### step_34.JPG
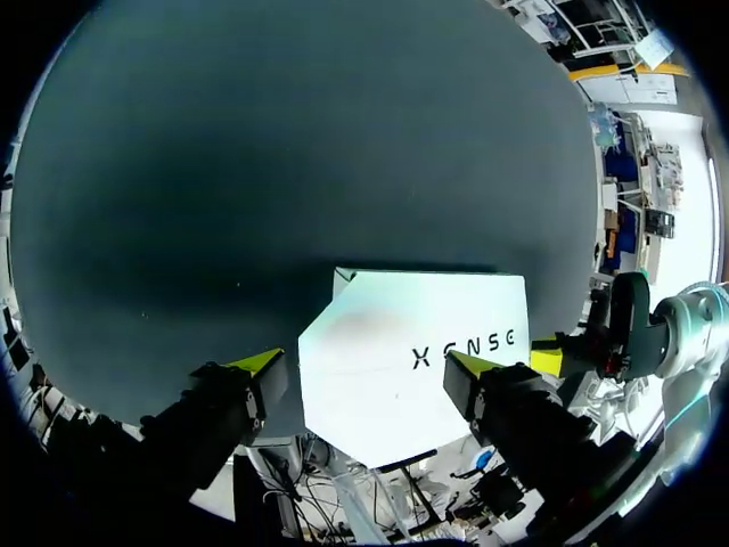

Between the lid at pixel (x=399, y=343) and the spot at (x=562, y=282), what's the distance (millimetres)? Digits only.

387

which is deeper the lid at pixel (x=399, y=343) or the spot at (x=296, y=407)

spot at (x=296, y=407)

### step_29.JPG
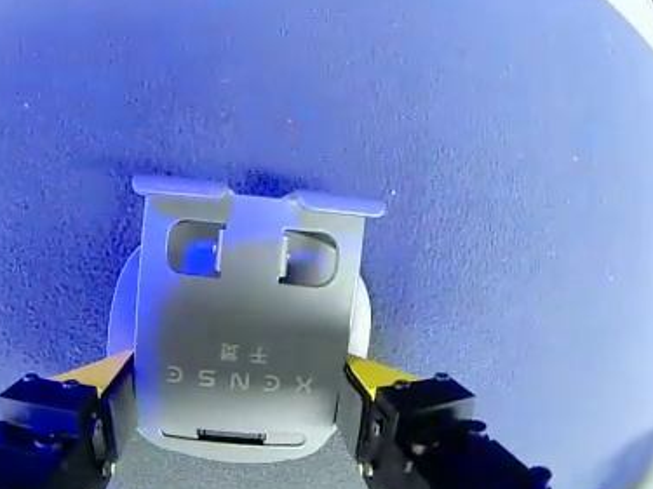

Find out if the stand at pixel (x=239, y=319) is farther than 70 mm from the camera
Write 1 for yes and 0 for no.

1

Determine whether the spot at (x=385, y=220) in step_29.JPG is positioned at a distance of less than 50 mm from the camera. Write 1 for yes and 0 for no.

0

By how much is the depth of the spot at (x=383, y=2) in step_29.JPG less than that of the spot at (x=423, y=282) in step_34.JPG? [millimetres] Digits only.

64

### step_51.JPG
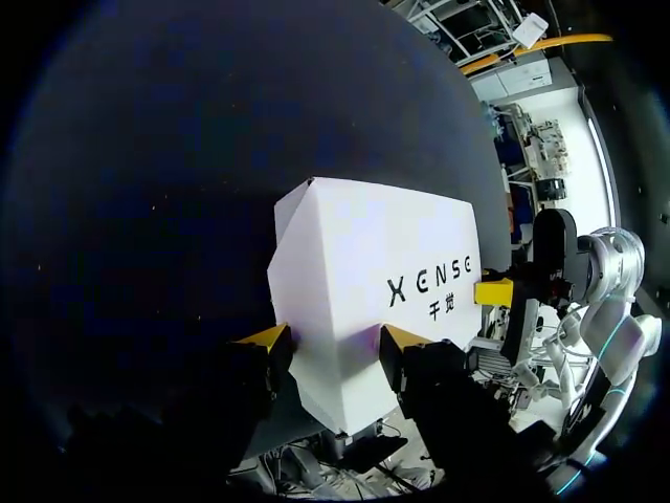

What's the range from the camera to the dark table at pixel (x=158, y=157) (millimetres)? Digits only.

85

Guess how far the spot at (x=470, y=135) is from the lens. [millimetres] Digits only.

349

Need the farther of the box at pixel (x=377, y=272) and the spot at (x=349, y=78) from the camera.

spot at (x=349, y=78)

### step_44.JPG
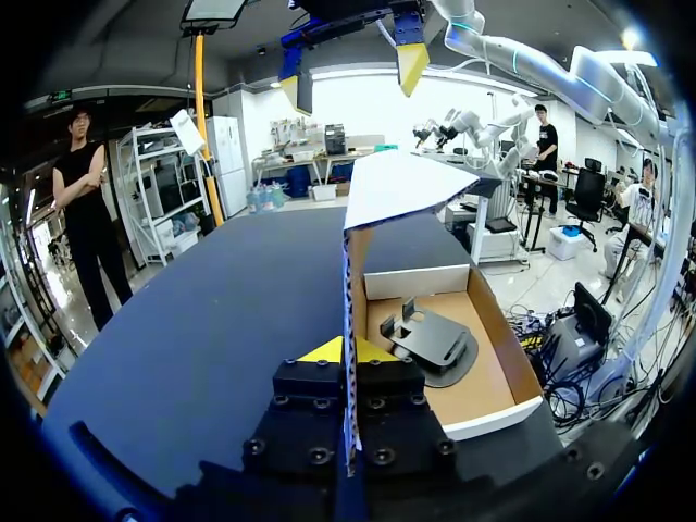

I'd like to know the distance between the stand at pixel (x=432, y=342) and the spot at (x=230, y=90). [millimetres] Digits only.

5522

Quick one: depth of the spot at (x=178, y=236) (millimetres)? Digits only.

2479

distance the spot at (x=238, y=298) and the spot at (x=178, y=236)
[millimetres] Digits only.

3066

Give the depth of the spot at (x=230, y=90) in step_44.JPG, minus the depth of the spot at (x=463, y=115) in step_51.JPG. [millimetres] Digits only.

3107

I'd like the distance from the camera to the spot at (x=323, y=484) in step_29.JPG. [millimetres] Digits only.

121

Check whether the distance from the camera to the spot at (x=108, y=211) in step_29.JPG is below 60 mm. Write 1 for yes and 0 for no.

0

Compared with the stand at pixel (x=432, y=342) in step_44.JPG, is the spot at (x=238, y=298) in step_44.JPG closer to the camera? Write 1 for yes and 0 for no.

0

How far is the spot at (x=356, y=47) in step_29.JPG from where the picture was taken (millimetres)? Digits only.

115

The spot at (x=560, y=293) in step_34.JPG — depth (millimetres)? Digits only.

350

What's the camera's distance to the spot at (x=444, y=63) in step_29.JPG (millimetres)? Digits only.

124

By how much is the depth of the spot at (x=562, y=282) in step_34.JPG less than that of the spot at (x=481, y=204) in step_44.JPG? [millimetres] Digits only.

956

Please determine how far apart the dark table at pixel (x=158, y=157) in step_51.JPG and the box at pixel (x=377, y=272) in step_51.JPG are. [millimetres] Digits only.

134

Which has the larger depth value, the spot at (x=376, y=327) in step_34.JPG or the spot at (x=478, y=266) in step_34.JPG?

spot at (x=478, y=266) in step_34.JPG

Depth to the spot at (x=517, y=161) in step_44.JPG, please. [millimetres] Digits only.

1323

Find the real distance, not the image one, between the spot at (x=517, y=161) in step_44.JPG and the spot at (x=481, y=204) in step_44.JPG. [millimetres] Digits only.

595

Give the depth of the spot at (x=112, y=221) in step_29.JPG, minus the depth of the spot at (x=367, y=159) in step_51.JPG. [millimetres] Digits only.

-72

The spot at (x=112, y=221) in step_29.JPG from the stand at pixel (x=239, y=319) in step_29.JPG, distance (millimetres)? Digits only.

52

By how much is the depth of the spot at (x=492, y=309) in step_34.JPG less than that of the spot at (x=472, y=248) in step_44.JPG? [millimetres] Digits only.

1302

